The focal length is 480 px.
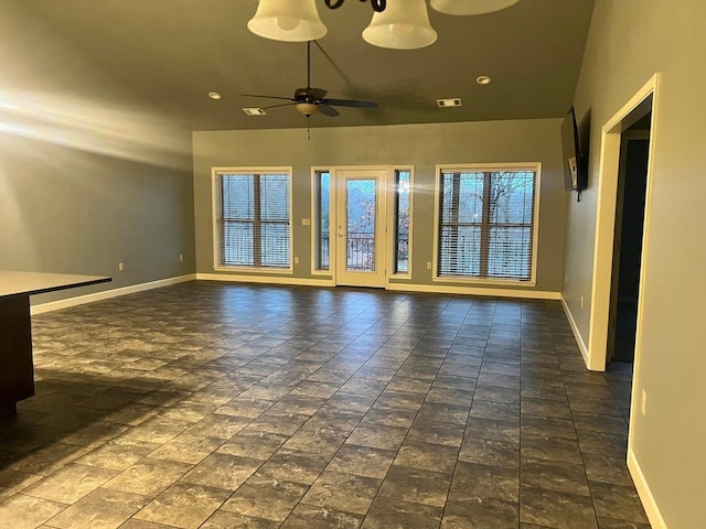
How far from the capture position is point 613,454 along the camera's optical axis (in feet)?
8.27

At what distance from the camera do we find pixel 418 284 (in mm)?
7836

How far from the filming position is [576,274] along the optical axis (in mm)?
5215

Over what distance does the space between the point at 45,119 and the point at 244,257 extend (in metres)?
3.76

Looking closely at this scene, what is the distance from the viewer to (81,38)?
526cm

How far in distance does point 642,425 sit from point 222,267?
25.1 feet

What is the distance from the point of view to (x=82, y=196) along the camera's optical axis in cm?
649

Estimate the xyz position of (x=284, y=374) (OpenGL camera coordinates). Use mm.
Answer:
(-537, -854, -3770)

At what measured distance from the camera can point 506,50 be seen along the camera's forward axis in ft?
17.3

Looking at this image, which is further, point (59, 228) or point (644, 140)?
point (59, 228)

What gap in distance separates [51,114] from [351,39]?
12.7 ft

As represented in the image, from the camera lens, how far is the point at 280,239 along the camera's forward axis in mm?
8555

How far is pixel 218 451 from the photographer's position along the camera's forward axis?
8.37 feet

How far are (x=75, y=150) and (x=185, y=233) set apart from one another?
252 cm

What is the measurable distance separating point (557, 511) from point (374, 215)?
622cm

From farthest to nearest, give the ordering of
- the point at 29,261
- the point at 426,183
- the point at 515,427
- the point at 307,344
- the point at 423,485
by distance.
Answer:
the point at 426,183 → the point at 29,261 → the point at 307,344 → the point at 515,427 → the point at 423,485

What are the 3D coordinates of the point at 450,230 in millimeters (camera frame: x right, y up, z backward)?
(1545, 532, -7664)

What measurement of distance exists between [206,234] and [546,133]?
5.92 m

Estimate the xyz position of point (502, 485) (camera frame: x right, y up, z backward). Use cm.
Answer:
(69, -103, -225)

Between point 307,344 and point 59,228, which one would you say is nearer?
point 307,344

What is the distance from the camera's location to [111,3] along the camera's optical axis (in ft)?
15.9

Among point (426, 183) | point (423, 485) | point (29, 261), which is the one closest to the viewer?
point (423, 485)

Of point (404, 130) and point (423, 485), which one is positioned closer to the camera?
point (423, 485)
